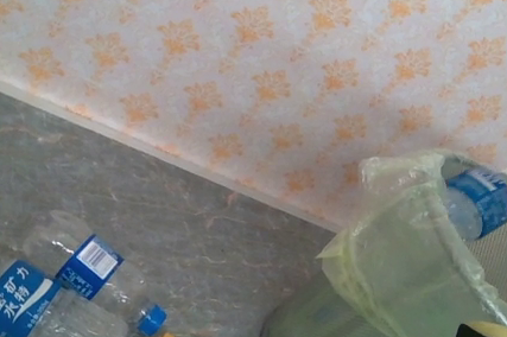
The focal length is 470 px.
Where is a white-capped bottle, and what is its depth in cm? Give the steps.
Location: (480, 201)
Edges: (474, 168), (501, 225)
Size in the image = √((501 − 474)² + (225 − 168)²) = 63 px
Real size ≈ 6.1 cm
Depth = focal length × real size ÷ size in the image = 470 × 6.1 ÷ 63 = 45.5 cm
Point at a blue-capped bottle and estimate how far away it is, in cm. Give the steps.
Location: (61, 242)
Edges: (36, 224), (164, 321)
Size in the image = √((164 − 36)² + (321 − 224)²) = 161 px
Real size ≈ 15.7 cm
Depth = focal length × real size ÷ size in the image = 470 × 15.7 ÷ 161 = 45.8 cm
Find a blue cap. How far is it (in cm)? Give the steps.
Location: (151, 323)
Edges: (141, 332), (163, 310)
Size in the image = √((163 − 141)² + (332 − 310)²) = 31 px
Real size ≈ 3.0 cm
Depth = focal length × real size ÷ size in the image = 470 × 3.0 ÷ 31 = 45.5 cm
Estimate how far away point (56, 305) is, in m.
0.39
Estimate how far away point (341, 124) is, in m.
0.69
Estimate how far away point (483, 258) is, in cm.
54.0
